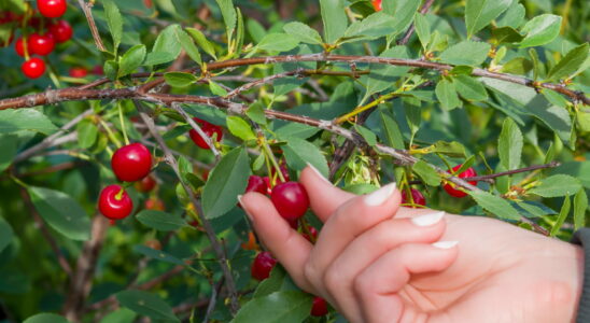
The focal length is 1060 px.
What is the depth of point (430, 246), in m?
0.420
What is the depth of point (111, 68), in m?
0.464
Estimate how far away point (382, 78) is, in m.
0.490
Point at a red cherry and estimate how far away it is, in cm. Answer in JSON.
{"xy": [131, 163], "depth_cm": 50.1}
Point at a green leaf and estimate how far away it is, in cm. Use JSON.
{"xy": [226, 183], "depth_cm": 45.0}
